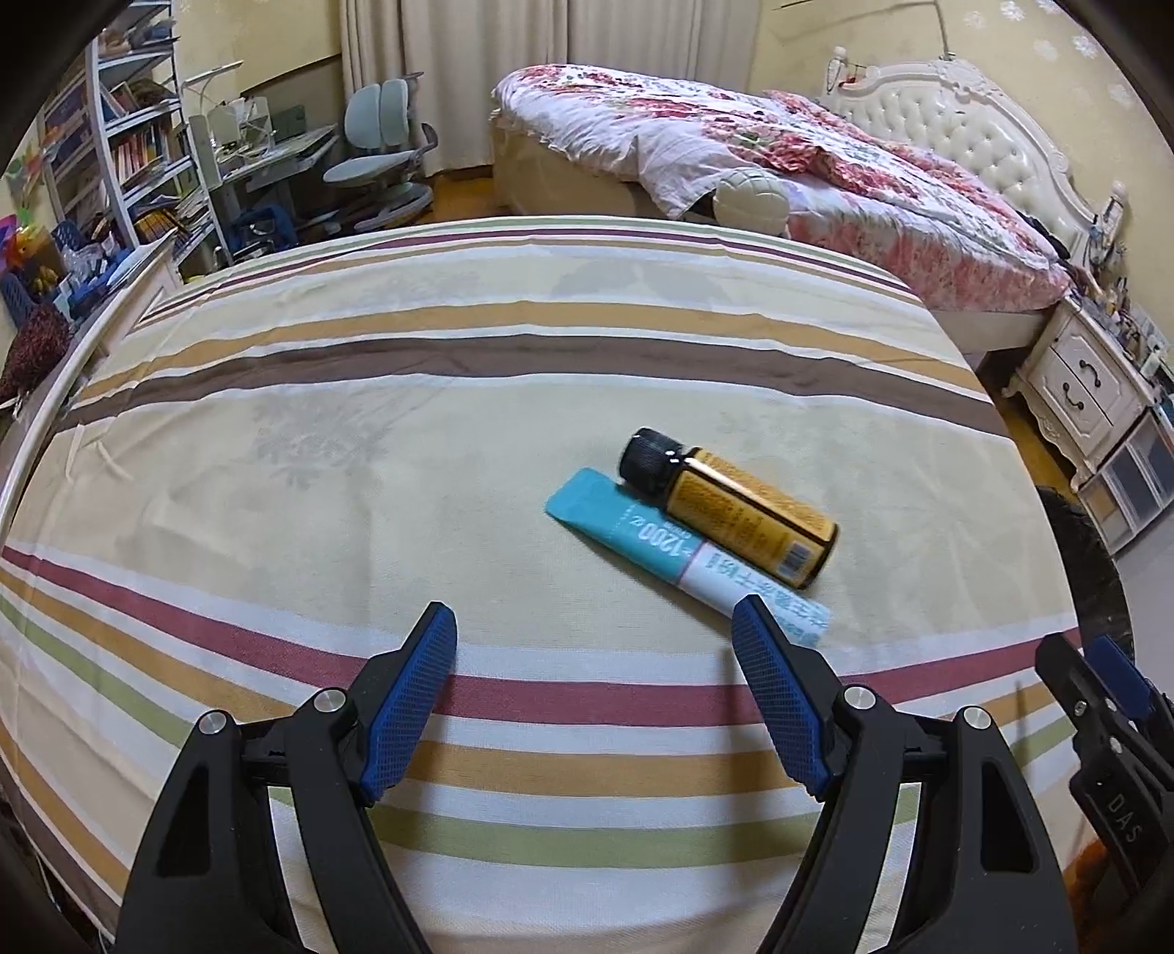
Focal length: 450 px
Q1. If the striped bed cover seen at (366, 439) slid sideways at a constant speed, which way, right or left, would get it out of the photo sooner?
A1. Left.

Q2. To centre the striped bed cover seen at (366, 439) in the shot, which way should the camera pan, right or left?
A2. Left.

